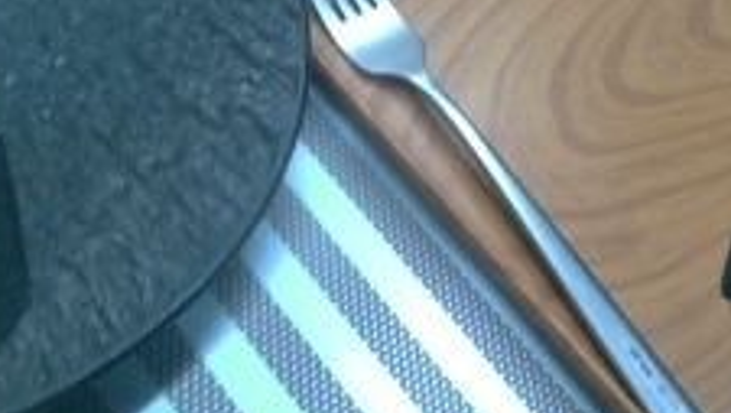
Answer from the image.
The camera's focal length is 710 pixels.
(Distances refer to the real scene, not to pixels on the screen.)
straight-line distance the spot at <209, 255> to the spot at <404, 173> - 6.7 cm.
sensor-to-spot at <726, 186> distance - 21.5 cm.
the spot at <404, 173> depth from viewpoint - 19.5 cm.
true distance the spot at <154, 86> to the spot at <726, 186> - 16.7 cm.
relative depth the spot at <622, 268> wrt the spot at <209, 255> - 4.7 cm.
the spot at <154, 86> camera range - 17.3 cm.
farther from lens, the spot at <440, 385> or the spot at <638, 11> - The spot at <638, 11>.
